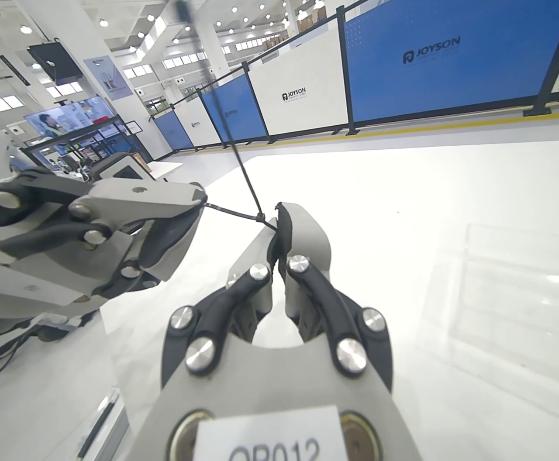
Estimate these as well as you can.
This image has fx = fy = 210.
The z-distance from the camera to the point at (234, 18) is 4.29 meters.
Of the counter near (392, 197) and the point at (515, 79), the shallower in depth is the counter near (392, 197).
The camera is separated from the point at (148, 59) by 4.72 meters.
